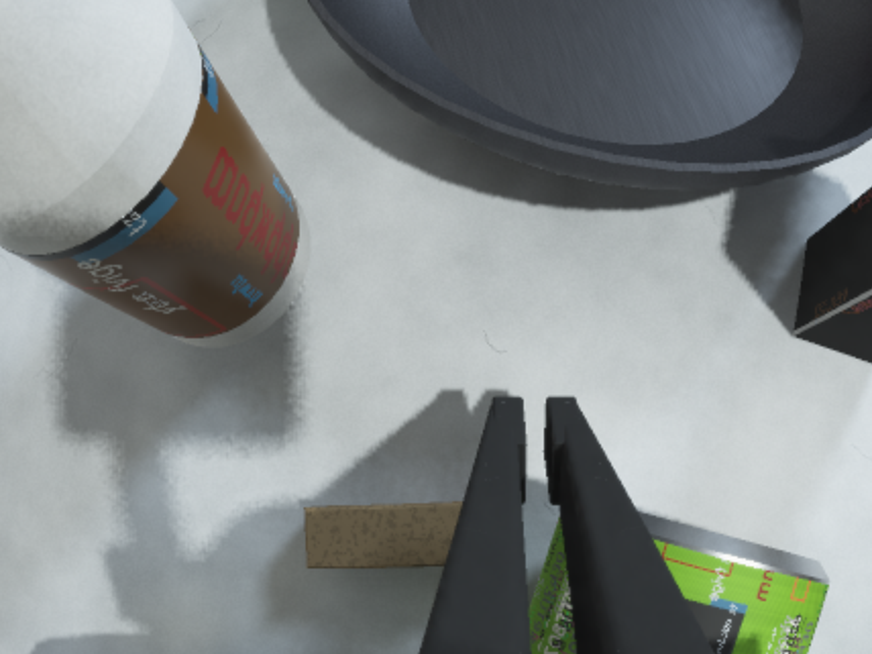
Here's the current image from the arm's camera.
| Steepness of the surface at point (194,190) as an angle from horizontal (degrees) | 90 degrees |
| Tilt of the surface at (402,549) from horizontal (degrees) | 0 degrees |
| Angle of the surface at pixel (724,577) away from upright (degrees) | 82 degrees |
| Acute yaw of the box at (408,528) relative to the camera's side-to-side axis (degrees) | 2 degrees |
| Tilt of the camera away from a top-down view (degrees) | 14 degrees |
